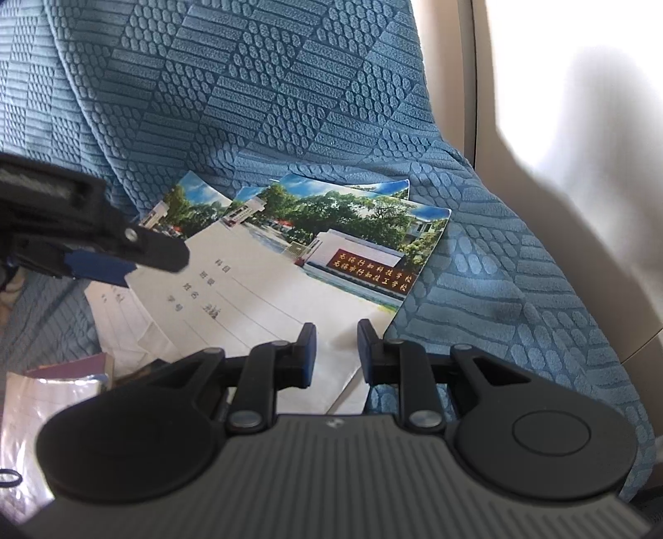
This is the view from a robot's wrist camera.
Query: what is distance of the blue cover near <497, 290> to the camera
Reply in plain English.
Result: The depth is 0.164 m.
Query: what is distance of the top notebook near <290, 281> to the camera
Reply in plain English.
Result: The depth is 0.212 m.
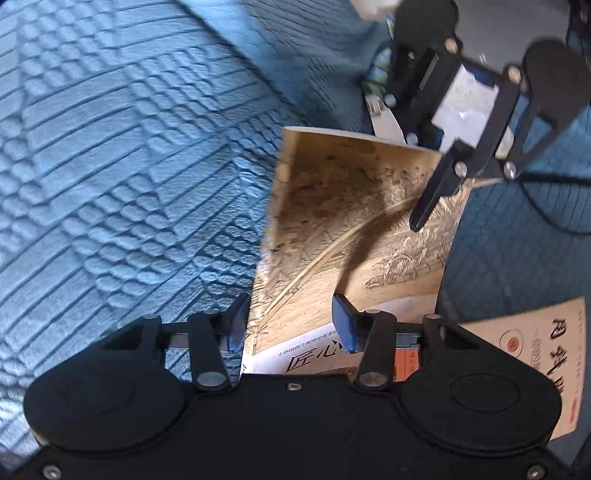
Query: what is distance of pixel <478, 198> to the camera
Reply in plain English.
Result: The depth is 0.243 m.
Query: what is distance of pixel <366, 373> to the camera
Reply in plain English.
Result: The depth is 0.061 m.
